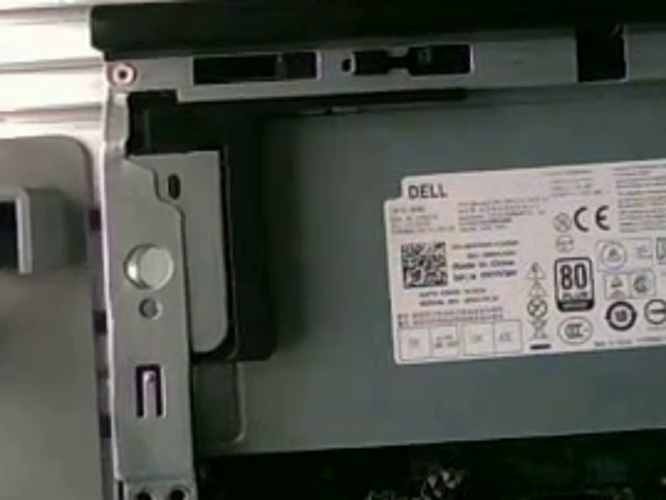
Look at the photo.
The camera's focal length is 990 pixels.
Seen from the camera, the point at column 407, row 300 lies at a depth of 22.5 cm.
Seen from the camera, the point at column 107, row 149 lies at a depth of 21.0 cm.
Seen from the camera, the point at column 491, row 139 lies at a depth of 22.2 cm.
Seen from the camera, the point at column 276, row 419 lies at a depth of 22.7 cm.
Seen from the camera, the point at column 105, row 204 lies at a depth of 21.0 cm.
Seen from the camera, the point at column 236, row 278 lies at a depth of 21.4 cm.
